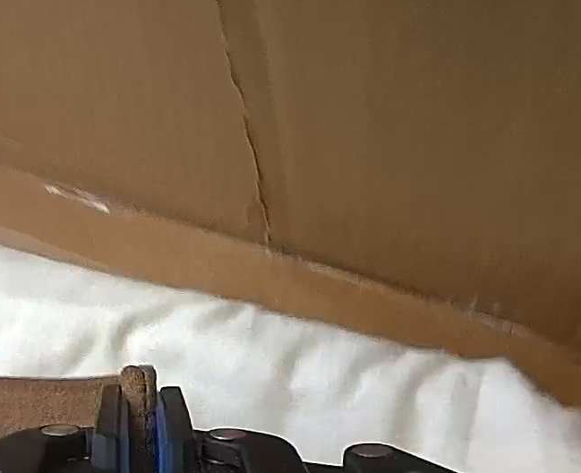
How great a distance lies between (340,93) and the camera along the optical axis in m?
0.200

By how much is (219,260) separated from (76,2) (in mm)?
114

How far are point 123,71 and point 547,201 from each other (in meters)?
0.152

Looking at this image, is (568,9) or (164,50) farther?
(164,50)

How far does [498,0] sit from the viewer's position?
0.152m

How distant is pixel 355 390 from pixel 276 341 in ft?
0.106

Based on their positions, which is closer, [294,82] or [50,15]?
[294,82]

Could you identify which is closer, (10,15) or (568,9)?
(568,9)

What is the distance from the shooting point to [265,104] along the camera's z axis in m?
0.217

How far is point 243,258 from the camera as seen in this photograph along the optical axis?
0.885ft

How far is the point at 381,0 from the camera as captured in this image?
168 millimetres

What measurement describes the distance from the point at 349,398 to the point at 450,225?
0.064m

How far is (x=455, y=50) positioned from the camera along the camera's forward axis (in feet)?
0.554

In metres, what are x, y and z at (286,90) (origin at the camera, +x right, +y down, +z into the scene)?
(0.000, -0.045, 0.208)

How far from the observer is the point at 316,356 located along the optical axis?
22.0 cm

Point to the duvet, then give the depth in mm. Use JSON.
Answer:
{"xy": [62, 298], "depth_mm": 236}

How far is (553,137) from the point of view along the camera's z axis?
0.173 metres

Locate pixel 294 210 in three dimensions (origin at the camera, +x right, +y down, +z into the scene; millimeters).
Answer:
(2, -9, 250)
